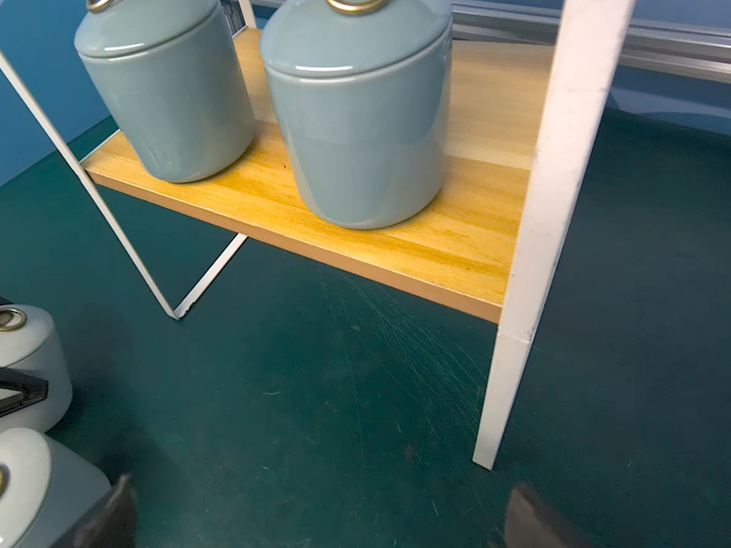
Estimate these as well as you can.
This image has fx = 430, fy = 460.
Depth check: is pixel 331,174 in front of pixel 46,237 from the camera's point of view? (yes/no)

yes

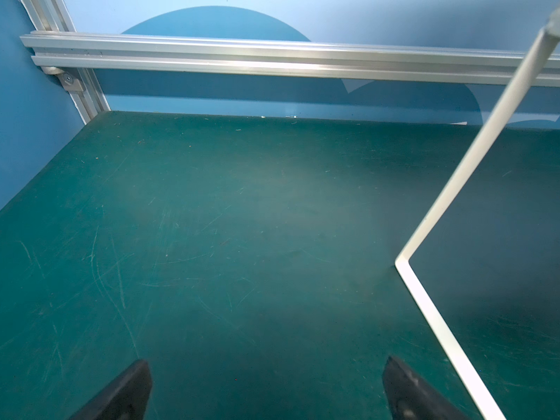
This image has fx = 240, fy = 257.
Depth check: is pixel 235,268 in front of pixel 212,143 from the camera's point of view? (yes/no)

yes

